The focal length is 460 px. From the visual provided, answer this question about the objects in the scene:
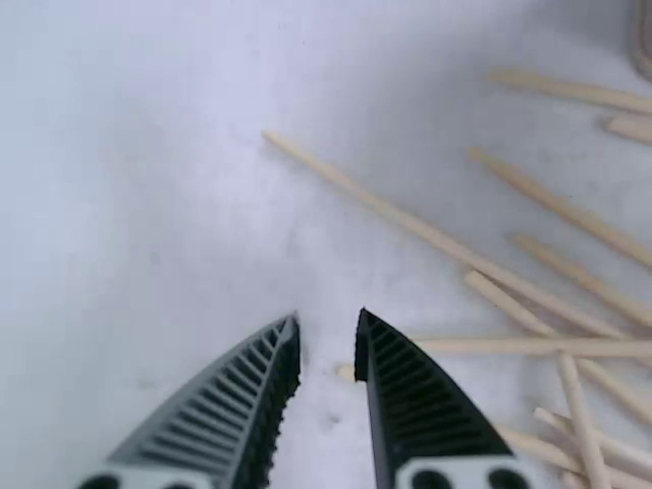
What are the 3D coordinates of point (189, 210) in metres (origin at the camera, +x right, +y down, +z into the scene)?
(-0.048, -0.011, 0.175)

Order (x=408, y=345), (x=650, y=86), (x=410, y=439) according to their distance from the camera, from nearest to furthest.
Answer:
(x=410, y=439) < (x=408, y=345) < (x=650, y=86)

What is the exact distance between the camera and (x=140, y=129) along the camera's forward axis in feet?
0.599

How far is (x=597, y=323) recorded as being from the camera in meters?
0.146

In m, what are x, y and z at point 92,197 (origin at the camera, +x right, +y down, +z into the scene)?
(-0.088, -0.017, 0.183)

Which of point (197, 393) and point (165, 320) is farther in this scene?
point (165, 320)

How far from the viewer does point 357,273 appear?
16.2 centimetres

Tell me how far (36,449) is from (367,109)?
0.179 m

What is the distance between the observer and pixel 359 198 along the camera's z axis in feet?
0.541

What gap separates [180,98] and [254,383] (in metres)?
0.122

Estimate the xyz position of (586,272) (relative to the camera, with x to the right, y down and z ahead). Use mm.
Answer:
(87, 11, 150)

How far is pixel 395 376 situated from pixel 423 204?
2.87 inches

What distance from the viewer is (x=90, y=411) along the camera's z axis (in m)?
0.174

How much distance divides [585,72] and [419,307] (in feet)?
0.323

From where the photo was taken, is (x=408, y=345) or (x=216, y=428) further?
(x=408, y=345)

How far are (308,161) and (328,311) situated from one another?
2.15 inches

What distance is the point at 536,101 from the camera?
0.159 metres

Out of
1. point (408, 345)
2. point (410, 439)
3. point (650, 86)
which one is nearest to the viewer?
point (410, 439)

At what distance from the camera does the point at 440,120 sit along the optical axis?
0.540 ft

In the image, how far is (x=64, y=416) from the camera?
176 mm

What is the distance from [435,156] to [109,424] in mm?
154

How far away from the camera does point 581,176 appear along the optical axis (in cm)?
15.3
